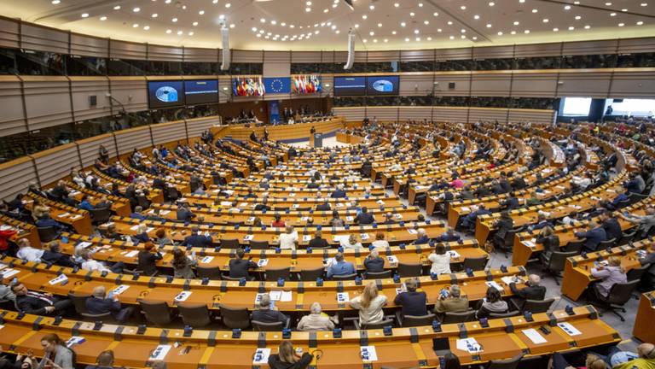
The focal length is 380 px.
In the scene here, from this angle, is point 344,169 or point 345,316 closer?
point 345,316

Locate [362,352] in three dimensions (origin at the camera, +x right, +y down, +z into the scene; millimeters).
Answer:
(540, 2557, 5727)

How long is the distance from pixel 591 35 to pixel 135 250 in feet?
117

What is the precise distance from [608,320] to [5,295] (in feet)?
39.8

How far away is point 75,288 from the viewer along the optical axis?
7844 millimetres

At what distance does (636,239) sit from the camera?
10.7 metres

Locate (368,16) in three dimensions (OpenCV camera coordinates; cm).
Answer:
(288, -1165, 2609)

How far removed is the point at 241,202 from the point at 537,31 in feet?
91.6

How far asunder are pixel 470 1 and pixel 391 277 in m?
18.9

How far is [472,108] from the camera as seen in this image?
37250mm

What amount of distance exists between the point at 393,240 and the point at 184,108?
25.0 m

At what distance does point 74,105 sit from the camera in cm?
1980

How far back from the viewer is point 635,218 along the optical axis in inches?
412

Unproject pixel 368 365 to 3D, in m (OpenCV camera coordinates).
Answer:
(0.59, 2.62, 5.46)

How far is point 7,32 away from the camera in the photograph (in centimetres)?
1503

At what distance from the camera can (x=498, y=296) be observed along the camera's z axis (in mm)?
6656

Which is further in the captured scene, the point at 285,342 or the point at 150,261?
the point at 150,261

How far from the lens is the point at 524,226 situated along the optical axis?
1116 centimetres

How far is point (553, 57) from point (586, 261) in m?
29.8

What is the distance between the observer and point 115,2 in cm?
1529

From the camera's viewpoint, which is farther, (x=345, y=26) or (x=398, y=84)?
(x=398, y=84)

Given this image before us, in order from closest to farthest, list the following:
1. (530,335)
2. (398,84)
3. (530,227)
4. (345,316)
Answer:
(530,335), (345,316), (530,227), (398,84)

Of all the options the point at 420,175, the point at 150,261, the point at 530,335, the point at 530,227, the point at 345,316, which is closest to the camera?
the point at 530,335
